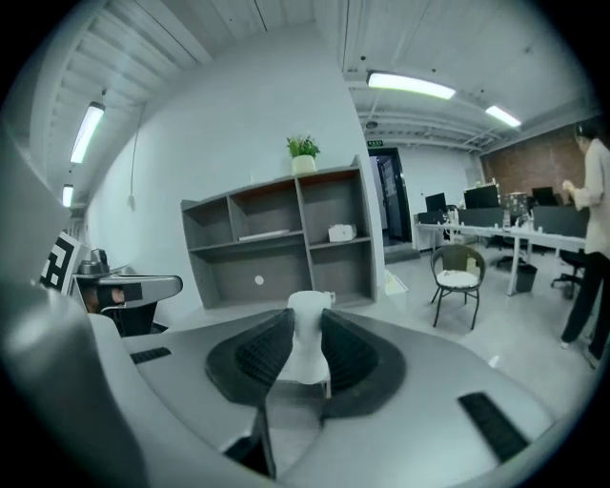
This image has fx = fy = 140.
**Question:** From where this photo was taken, how far away is point 371,213? I need it in mm.
**Answer:** 614 mm

**Question:** From where this photo was taken, how far away is point 396,251? I need it in mm.
**Answer:** 2932 mm

**Question:** How far is point 252,361 away from point 206,177? I need it in mm.
**Answer:** 905 mm

